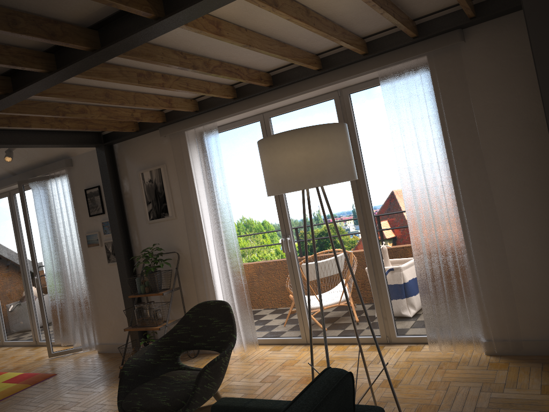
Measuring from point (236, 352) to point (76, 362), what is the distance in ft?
7.22

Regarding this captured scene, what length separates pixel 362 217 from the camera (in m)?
4.14

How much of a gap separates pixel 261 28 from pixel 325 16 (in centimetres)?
41

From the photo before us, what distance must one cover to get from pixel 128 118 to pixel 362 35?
7.21 feet

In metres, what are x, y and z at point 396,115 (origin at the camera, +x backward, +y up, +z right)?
(-3.69, 0.54, 0.95)

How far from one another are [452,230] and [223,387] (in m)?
2.18

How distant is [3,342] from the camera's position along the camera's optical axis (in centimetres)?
719

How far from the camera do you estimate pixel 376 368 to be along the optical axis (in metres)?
3.64

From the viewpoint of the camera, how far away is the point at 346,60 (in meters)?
3.75

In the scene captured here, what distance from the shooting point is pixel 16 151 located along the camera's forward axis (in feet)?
19.1

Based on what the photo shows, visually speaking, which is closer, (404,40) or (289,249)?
(404,40)

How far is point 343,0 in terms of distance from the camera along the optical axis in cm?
282

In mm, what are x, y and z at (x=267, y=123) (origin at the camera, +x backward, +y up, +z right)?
(-4554, 601, -64)

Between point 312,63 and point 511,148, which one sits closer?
point 511,148

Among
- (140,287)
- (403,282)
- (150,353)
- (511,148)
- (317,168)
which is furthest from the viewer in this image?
(140,287)

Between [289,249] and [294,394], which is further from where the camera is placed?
[289,249]

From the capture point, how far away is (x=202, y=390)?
258 centimetres

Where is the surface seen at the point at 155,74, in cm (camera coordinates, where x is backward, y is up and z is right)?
(-345, 81, -86)

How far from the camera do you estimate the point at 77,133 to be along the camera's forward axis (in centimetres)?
498

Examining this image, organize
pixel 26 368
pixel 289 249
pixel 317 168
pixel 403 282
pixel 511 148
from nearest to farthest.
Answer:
pixel 317 168 → pixel 511 148 → pixel 403 282 → pixel 289 249 → pixel 26 368

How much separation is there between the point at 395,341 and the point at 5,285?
590 cm

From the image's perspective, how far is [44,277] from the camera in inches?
234

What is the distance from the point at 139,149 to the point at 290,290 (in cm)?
221
